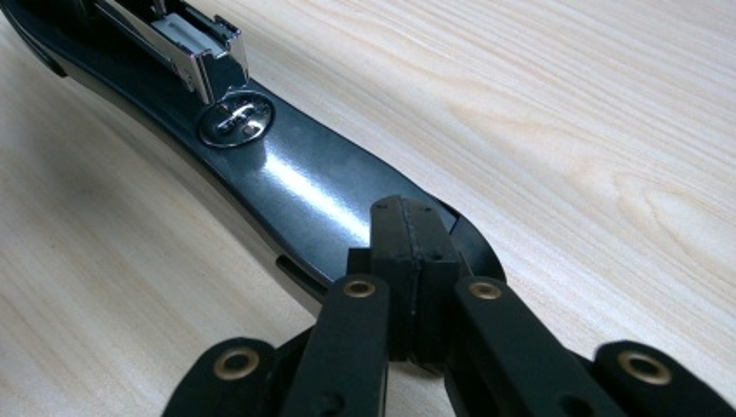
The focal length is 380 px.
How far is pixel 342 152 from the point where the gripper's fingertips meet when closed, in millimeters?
39

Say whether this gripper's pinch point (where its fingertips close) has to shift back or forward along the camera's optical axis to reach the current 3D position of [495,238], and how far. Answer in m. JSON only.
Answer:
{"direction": "forward", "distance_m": 0.026}

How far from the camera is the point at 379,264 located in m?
0.077

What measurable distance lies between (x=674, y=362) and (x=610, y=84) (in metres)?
0.176

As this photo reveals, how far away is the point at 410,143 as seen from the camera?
0.158 metres

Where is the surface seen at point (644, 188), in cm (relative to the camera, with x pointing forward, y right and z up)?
(15.6, 11.6, 0.9)

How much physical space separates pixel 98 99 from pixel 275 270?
0.359 feet

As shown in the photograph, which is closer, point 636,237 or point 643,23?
point 636,237

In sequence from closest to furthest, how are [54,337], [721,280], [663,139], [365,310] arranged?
[365,310] < [54,337] < [721,280] < [663,139]

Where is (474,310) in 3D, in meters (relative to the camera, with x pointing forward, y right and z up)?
(0.067, 0.019, -0.018)

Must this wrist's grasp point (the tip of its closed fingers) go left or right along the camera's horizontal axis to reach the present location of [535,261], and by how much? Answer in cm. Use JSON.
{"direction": "right", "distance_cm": 5.2}

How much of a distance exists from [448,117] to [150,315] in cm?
13.7

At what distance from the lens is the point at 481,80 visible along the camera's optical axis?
18.2 cm

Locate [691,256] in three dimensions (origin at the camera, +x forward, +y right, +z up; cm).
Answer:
(14.1, 12.3, -1.8)

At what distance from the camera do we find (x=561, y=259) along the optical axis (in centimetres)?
13.6

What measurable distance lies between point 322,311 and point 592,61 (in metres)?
0.208

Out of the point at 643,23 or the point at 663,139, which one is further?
the point at 643,23

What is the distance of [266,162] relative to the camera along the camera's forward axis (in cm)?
12.8

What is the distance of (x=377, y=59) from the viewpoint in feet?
0.603

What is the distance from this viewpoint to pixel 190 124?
0.436 feet

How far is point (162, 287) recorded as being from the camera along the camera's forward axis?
0.391 ft

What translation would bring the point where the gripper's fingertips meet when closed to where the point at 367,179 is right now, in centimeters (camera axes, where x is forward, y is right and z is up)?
(1.5, -0.9, 1.8)

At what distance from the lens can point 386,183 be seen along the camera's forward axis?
0.120 m

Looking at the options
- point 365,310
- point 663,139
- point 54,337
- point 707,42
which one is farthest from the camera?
point 707,42

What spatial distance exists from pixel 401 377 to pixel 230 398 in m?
0.070

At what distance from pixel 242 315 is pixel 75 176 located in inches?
3.30

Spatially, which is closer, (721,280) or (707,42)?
(721,280)
